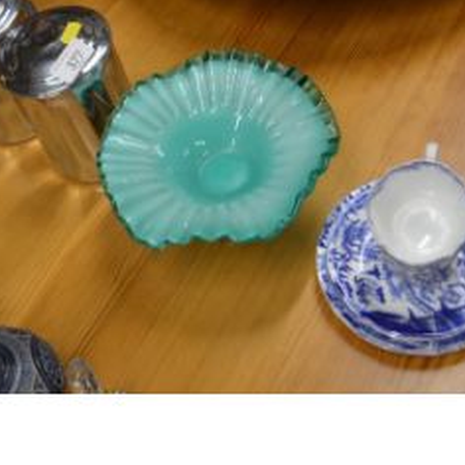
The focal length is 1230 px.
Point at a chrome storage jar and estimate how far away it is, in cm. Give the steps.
Location: (66, 83)
Endpoints: (50, 10), (85, 182)
Apparent size = sqrt((85 - 50)^2 + (182 - 10)^2) = 176 px
Actual size ≈ 14.4 cm
Distance = focal length * actual size / apparent size = 1230 * 14.4 / 176 = 100.6 cm
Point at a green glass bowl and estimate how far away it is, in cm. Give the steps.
Location: (215, 150)
Endpoints: (105, 188), (332, 113)
Apparent size = sqrt((332 - 105)^2 + (188 - 113)^2) = 239 px
Actual size ≈ 19.4 cm
Distance = focal length * actual size / apparent size = 1230 * 19.4 / 239 = 99.8 cm
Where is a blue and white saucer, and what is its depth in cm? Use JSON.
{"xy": [414, 298], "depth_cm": 92.9}
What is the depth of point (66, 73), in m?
0.993
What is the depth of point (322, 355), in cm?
94.0
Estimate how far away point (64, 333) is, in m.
0.991
